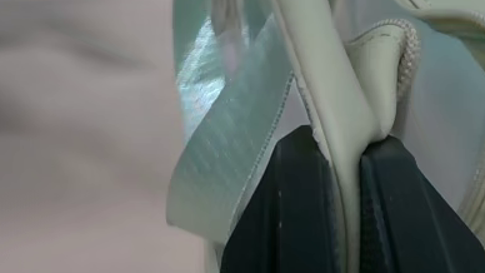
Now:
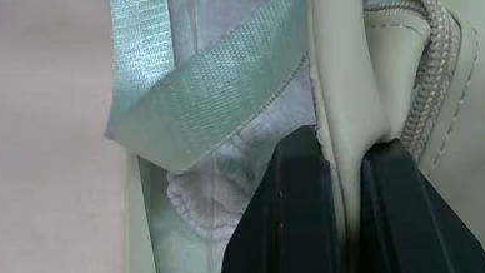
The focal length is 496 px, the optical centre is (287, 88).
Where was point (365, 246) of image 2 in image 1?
on the gripper
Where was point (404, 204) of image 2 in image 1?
on the gripper
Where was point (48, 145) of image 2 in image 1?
out of view
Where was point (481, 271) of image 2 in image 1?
on the gripper
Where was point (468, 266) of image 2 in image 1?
on the gripper
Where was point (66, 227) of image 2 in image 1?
out of view
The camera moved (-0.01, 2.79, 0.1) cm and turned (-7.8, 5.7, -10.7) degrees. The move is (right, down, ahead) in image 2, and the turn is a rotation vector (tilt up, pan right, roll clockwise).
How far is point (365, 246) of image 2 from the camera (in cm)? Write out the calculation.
Match in image 1: it moves with the camera, so can't triangulate
Depth ≈ 6.9 cm
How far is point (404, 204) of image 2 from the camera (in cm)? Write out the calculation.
Match in image 1: it moves with the camera, so can't triangulate
Depth ≈ 6.8 cm
